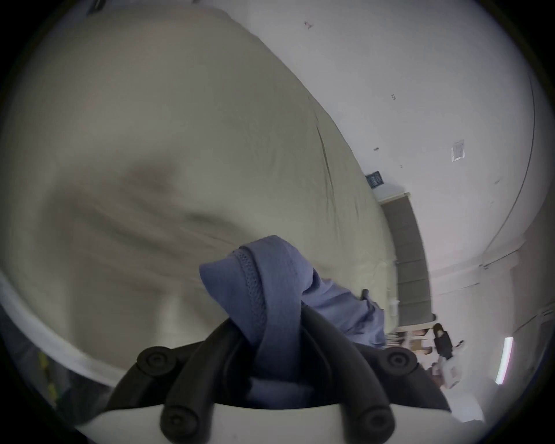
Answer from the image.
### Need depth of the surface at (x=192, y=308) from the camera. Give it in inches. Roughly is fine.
The surface at (x=192, y=308) sits 5 inches from the camera.

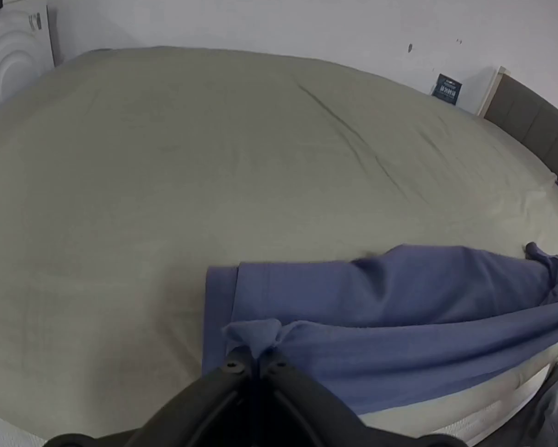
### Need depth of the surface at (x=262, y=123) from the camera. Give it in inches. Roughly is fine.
The surface at (x=262, y=123) sits 15 inches from the camera.

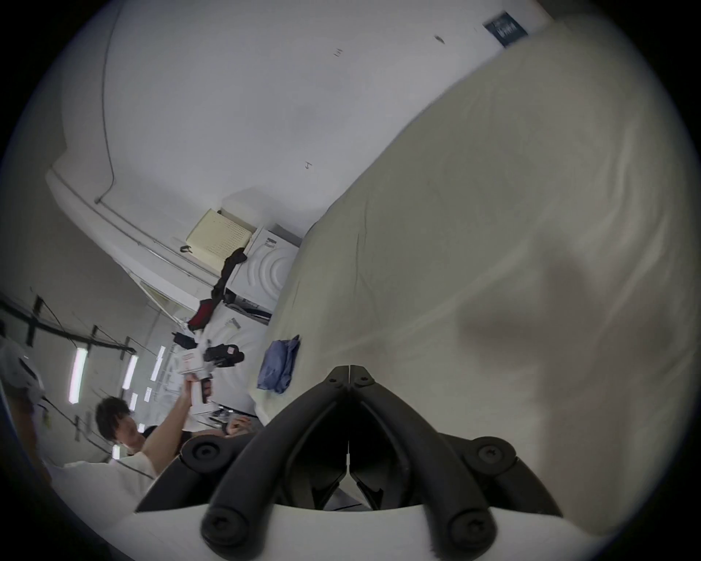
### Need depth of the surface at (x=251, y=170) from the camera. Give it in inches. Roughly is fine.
The surface at (x=251, y=170) sits 45 inches from the camera.

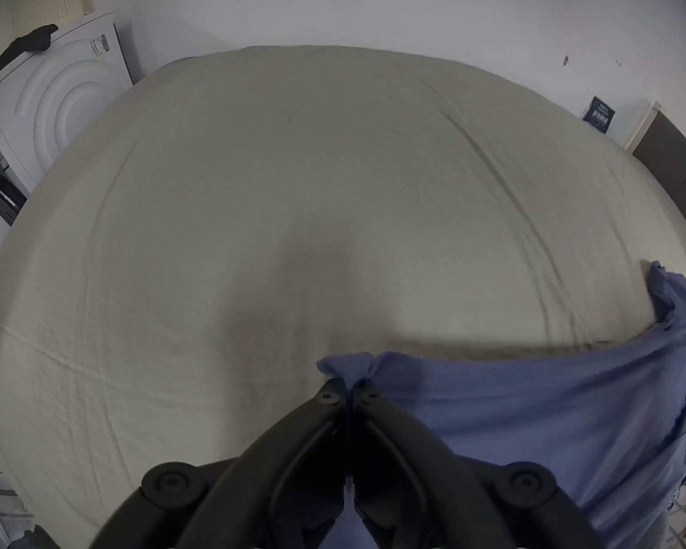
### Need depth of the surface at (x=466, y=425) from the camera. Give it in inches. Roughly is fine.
The surface at (x=466, y=425) sits 5 inches from the camera.

